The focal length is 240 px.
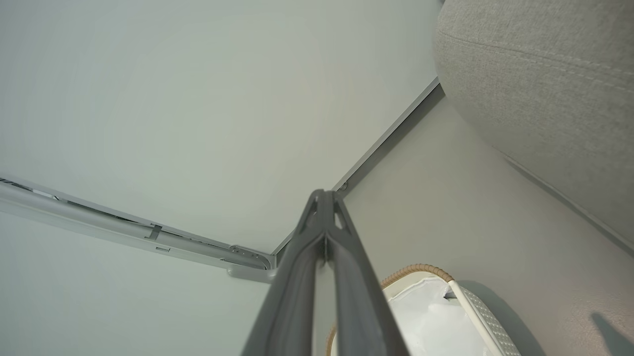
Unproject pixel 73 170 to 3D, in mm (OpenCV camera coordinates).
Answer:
(-621, -19, 596)

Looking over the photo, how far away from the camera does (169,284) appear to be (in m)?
0.632

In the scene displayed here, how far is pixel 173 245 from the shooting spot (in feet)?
2.410

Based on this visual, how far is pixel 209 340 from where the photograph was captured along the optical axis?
0.599m

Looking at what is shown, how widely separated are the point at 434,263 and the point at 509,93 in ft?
1.289

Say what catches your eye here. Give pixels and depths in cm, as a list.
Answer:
- basket (488, 321): 27.8 cm

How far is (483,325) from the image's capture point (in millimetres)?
262

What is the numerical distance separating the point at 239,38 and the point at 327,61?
19.3 cm

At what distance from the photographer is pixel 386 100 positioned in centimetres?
62.9

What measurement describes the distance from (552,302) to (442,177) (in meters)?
0.302

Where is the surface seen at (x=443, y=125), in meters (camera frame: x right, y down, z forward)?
(0.333, -0.136, 0.631)

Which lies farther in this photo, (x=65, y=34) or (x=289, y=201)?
(x=289, y=201)

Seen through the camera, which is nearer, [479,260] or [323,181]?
[479,260]

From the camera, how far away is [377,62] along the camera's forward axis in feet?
1.869

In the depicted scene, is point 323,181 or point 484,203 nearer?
point 484,203

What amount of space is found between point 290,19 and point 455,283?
1.809 ft

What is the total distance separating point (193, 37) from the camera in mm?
482

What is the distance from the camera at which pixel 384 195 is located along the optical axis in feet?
2.304
